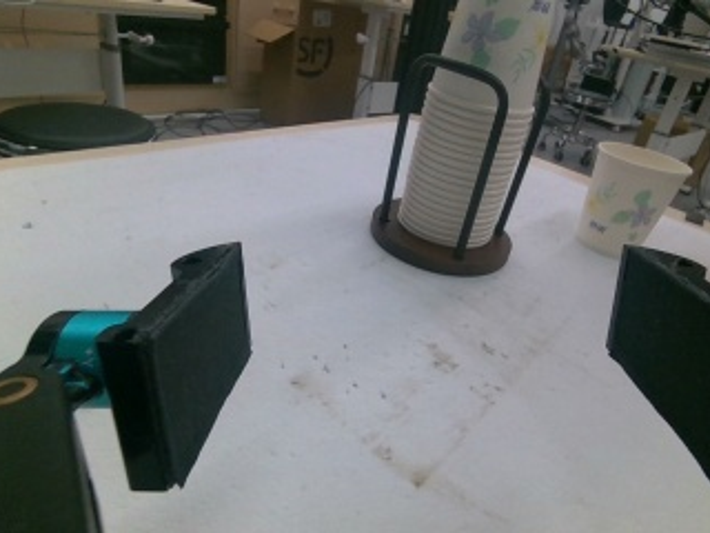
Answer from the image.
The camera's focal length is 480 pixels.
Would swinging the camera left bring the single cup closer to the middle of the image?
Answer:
no
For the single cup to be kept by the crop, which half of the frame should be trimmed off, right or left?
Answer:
left
